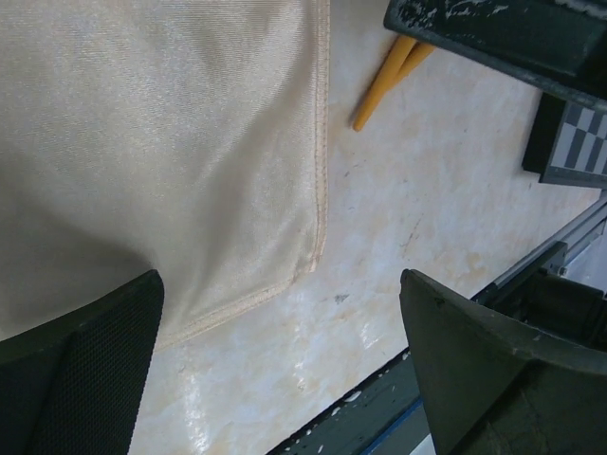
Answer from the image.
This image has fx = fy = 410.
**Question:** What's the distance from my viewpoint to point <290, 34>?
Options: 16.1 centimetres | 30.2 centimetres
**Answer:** 16.1 centimetres

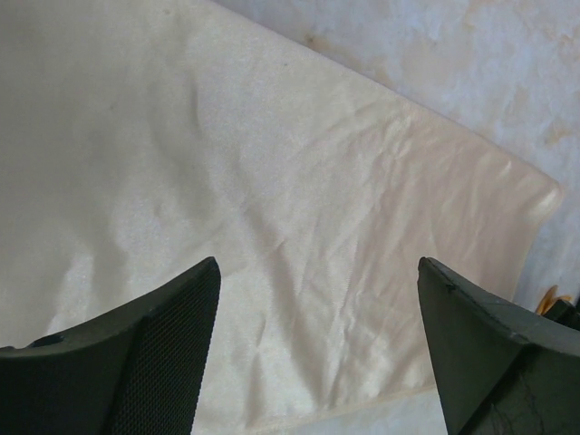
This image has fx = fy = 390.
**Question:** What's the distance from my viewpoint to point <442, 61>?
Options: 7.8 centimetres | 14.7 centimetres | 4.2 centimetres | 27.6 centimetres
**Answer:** 27.6 centimetres

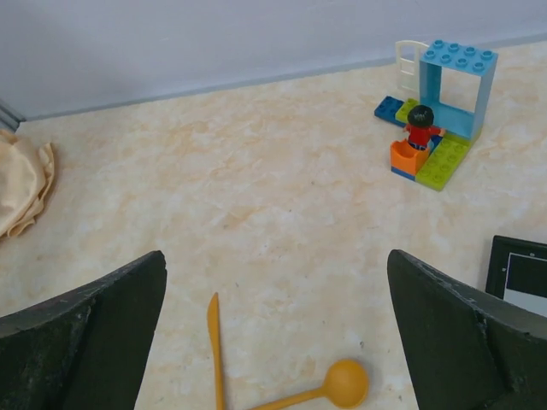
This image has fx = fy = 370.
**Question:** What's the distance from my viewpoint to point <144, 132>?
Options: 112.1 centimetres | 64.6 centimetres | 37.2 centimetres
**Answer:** 64.6 centimetres

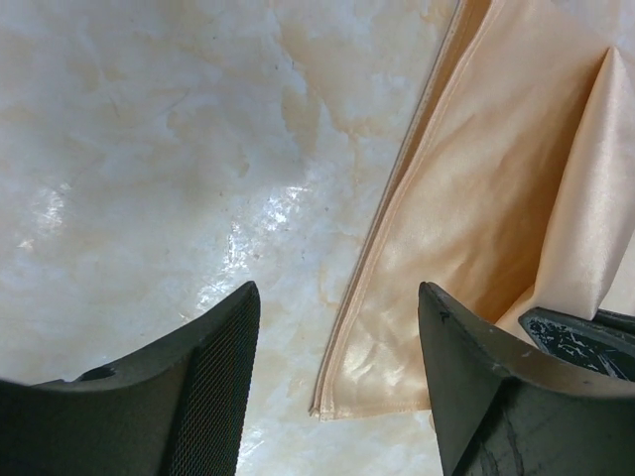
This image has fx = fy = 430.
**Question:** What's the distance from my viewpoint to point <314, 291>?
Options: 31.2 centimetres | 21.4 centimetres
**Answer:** 21.4 centimetres

